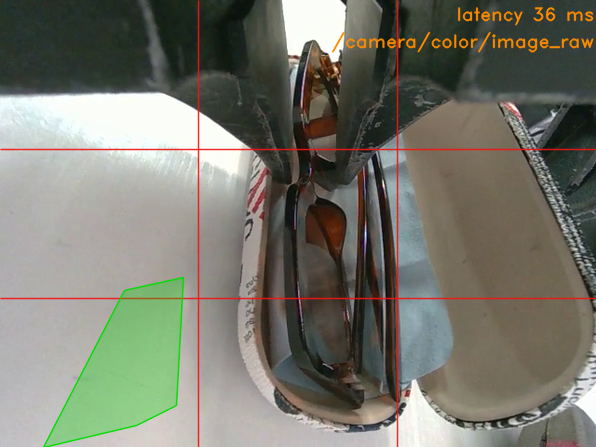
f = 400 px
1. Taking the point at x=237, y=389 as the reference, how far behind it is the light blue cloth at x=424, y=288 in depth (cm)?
Approximately 2.3 centimetres
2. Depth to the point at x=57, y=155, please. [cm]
Approximately 10.3 centimetres
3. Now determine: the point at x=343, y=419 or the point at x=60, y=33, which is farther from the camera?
The point at x=343, y=419
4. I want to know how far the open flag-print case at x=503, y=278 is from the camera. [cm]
Approximately 11.9 centimetres
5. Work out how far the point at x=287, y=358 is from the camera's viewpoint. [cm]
Approximately 10.5 centimetres
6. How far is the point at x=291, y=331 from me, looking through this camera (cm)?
Approximately 10.7 centimetres
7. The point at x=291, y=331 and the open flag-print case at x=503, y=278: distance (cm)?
Approximately 6.7 centimetres
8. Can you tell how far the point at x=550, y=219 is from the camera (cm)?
Approximately 10.9 centimetres
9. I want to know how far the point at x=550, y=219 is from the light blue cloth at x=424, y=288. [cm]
Approximately 4.2 centimetres
